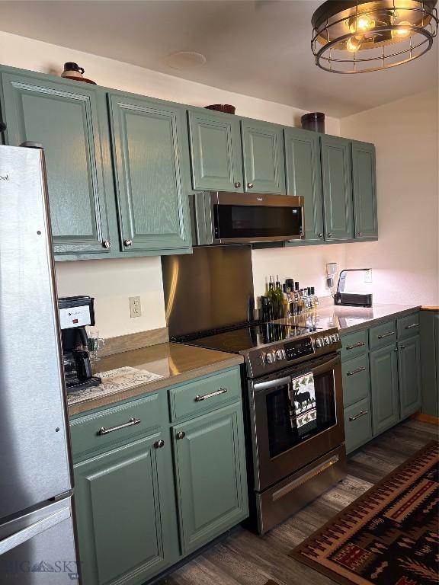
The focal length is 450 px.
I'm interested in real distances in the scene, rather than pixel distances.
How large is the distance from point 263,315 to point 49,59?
2.04 meters

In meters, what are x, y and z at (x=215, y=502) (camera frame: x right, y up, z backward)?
(-0.02, -0.99, -2.13)

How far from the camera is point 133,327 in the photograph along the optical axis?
2592mm

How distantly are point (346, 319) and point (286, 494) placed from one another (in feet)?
4.14

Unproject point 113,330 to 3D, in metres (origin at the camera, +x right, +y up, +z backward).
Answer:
(-0.58, -0.21, -2.50)

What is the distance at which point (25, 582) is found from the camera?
4.43ft

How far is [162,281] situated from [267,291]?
0.98 metres

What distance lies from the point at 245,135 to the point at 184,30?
2.33ft

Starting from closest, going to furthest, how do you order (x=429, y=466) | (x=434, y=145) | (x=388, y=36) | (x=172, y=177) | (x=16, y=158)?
(x=16, y=158), (x=388, y=36), (x=172, y=177), (x=429, y=466), (x=434, y=145)

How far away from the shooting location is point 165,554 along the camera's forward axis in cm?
195

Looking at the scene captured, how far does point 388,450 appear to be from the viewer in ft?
10.3

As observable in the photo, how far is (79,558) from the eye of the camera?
150 cm

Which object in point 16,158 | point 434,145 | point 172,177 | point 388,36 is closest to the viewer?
point 16,158

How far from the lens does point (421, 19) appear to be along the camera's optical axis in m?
1.75

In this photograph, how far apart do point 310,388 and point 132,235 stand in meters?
1.28

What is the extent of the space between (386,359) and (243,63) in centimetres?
217

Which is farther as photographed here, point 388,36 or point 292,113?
point 292,113

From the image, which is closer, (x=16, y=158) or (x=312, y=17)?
(x=16, y=158)

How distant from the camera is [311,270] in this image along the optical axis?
3.82 metres

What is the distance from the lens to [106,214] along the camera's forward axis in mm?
2123

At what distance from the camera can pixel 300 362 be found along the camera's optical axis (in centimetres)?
248

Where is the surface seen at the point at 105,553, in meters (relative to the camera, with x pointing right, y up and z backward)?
(-0.44, -1.01, -1.74)

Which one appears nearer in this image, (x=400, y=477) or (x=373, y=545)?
(x=373, y=545)
